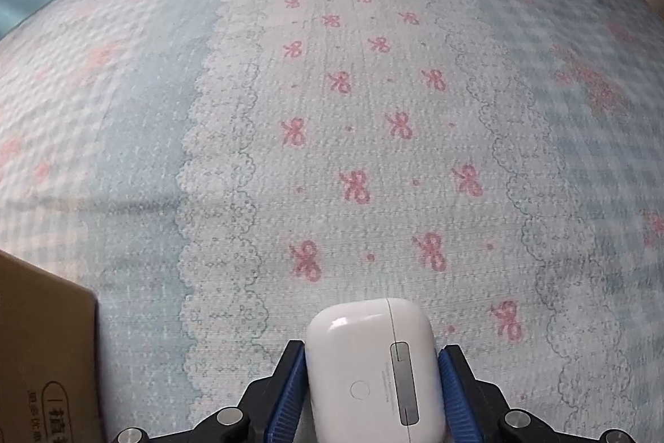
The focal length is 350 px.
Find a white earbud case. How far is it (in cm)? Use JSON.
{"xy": [375, 385], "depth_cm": 10.1}
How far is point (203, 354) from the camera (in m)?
0.121
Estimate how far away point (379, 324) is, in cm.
10.7
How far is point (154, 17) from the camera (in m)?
0.184
